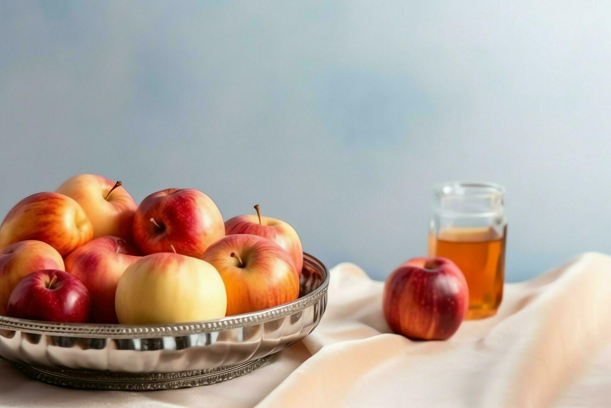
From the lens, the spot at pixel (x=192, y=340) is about 69.1 cm away.
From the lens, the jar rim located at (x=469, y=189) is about 96.9 cm away.
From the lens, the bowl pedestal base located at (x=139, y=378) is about 70.4 cm away.
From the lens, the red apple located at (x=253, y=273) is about 74.1 cm away.
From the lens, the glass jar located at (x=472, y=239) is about 94.7 cm away.
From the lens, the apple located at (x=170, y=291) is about 69.8 cm away.
